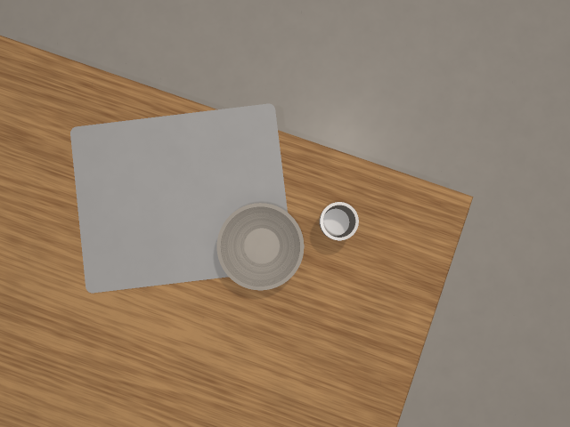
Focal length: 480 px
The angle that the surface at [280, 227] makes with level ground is 48 deg.
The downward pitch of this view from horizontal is 87 deg.
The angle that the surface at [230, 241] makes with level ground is 51 deg.
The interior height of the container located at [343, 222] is 5 cm.
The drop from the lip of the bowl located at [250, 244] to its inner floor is 3 cm.
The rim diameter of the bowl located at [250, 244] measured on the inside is 10 cm.
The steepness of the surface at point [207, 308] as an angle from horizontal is 0 deg.
